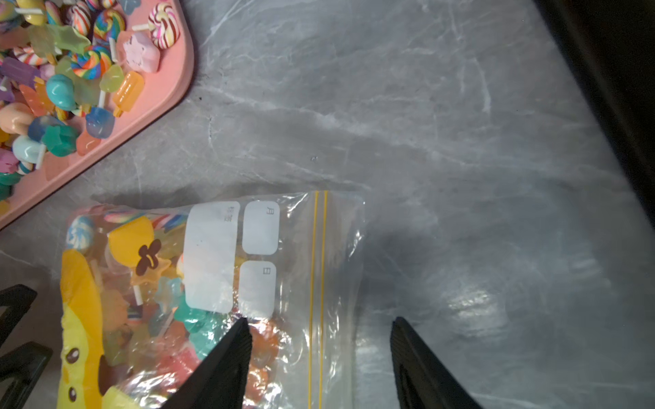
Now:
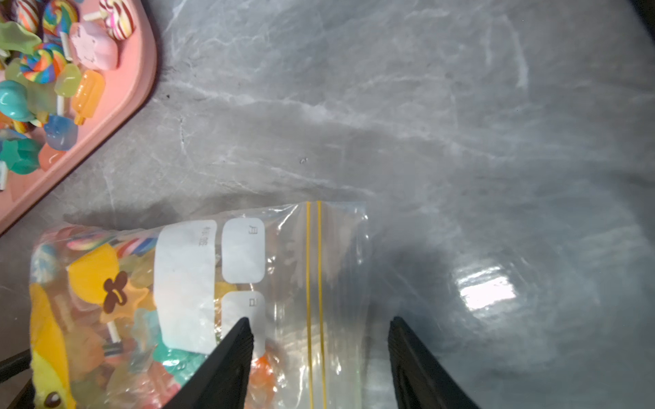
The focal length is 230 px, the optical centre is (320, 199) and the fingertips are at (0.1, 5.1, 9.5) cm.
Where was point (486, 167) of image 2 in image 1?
[458, 171]
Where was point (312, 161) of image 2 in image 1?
[321, 159]
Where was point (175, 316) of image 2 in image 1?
[199, 280]
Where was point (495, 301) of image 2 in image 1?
[462, 277]
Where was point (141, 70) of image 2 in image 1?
[182, 75]
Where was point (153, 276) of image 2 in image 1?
[182, 246]
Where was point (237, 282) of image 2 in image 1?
[254, 254]
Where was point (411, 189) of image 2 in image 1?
[399, 186]
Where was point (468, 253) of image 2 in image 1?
[443, 239]
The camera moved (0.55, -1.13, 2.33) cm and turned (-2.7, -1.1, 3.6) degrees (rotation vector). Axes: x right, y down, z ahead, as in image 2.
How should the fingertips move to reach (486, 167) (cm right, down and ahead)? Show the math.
Same point in image 1: (458, 171)
Lens distortion: small
Without the rotation = (458, 171) rotated by (2.7, 1.1, -3.6) degrees = (463, 151)
Disparity in x = 463 - 486 = -23 px
Pixels from centre = 463 - 320 = 143 px
Depth = (focal length * move right - pixels from centre * move ahead) / disparity = (230 * 0.55 - 143 * 2.33) / (-23) = (126.5 - 333.19) / (-23) = -206.69 / (-23) = 9.0 cm
Right of the camera = (x - centre x) * depth / focal length = (486 - 320) * 9.0 / 230 = 6.5 cm
Down from the camera = (y - centre y) * depth / focal length = (167 - 199) * 9.0 / 230 = -1.3 cm
From the fingertips = (right, down, depth) - fingertips = (6.5, -1.3, 9.0) - (0.1, 5.1, 9.5) = (6.4, -6.4, -0.5) cm
Between the fingers? no
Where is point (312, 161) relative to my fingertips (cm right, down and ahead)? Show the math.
Same point in image 1: (321, 159)
Lens distortion: small
Without the rotation = (321, 159) rotated by (2.7, 1.1, -3.6) degrees = (323, 148)
Disparity in y = 148 - 161 = -13 px
Pixels from centre = 148 - 199 = -51 px
Depth = (focal length * move down - pixels from centre * move ahead) / disparity = (230 * (-1.13) - (-51) * 2.33) / (-13) = (-259.9 - (-118.83)) / (-13) = -141.07 / (-13) = 10.9 cm
Right of the camera = (x - centre x) * depth / focal length = (312 - 320) * 10.9 / 230 = -0.4 cm
Down from the camera = (y - centre y) * depth / focal length = (161 - 199) * 10.9 / 230 = -1.8 cm
From the fingertips = (right, down, depth) - fingertips = (-0.4, -1.8, 10.9) - (0.1, 5.1, 9.5) = (-0.5, -6.9, 1.4) cm
Between the fingers? no
